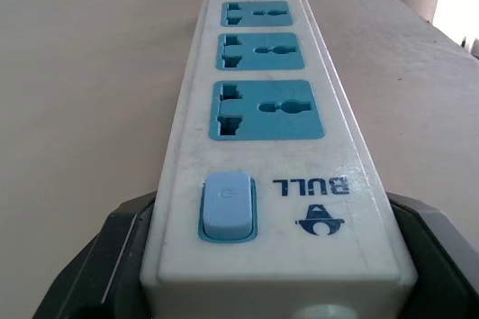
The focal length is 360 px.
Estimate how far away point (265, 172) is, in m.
0.09
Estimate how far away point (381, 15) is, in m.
0.26
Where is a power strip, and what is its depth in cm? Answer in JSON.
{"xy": [276, 246], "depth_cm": 7.4}
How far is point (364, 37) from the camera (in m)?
0.23
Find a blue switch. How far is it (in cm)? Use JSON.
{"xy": [228, 201], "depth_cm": 7.9}
